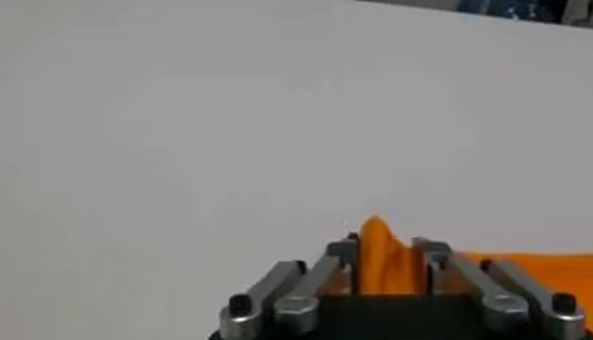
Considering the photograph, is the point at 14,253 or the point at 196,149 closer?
the point at 14,253

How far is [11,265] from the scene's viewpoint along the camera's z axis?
208mm

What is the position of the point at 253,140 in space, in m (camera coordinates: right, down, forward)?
(-0.022, -0.016, 0.270)

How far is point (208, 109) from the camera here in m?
0.286

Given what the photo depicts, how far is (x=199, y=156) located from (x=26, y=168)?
0.253ft

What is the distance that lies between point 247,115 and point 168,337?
13.3 centimetres

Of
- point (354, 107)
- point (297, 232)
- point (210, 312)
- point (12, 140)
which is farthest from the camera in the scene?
point (354, 107)

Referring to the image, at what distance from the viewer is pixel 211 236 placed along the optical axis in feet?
0.732

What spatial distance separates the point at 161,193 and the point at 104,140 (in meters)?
0.048

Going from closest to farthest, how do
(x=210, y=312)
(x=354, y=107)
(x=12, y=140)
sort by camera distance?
(x=210, y=312), (x=12, y=140), (x=354, y=107)

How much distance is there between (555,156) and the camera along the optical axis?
28.0cm

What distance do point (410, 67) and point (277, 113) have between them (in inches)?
4.43

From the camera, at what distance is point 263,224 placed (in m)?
0.230

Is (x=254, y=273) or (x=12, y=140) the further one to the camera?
(x=12, y=140)

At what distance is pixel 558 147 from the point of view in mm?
286

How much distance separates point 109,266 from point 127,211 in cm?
2.8

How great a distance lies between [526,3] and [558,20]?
13.4 cm

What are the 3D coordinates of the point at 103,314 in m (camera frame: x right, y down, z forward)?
(-0.070, 0.053, 0.195)

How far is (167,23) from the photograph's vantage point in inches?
13.75

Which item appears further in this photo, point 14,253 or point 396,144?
point 396,144

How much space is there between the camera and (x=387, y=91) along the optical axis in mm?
314

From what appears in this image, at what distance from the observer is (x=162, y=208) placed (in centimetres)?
23.2

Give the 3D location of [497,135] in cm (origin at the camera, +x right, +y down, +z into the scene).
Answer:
(12.5, -2.1, 29.0)
